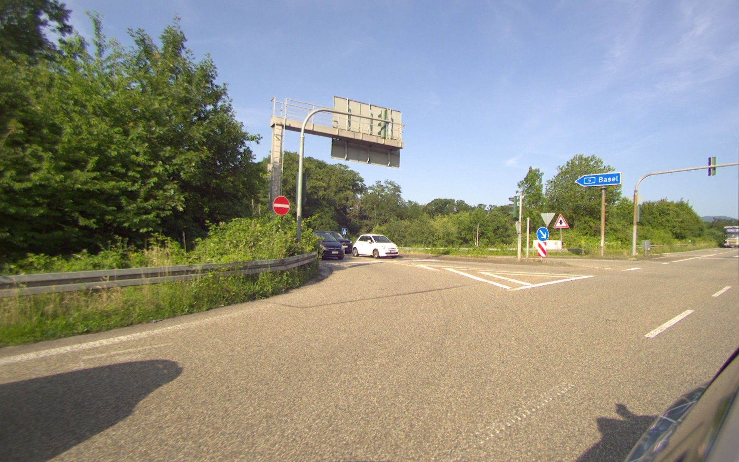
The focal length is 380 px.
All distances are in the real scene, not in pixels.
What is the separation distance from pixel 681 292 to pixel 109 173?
51.3 ft

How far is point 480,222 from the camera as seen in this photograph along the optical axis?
63841 mm

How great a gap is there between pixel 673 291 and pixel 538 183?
34.2 meters

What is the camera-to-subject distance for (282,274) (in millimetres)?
10356

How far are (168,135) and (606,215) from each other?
46.1 metres

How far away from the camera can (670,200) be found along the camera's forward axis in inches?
2548

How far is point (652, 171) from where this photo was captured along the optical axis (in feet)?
86.3

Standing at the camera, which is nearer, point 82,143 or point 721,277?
point 82,143

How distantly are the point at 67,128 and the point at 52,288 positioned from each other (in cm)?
491

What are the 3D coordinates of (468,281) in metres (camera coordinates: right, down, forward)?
(3.23, 1.65, 11.91)

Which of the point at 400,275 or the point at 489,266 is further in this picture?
the point at 489,266

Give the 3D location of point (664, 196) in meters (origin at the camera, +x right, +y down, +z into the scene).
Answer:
(50.73, -4.88, 64.62)

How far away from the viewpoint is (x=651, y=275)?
13.7 meters

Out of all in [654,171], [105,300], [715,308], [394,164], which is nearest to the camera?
[105,300]

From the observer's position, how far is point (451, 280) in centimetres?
1230

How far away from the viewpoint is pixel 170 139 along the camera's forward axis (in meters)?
13.9

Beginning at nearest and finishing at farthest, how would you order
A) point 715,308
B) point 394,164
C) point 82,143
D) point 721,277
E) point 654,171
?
point 715,308 → point 82,143 → point 721,277 → point 394,164 → point 654,171

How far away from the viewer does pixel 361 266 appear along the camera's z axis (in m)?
16.6

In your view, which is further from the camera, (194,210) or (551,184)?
(551,184)

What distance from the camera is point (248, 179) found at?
14.5 meters

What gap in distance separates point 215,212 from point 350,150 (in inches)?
419

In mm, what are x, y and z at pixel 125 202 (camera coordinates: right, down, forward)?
(-6460, -633, 10331)

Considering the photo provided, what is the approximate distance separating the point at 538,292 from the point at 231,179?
10.6 metres
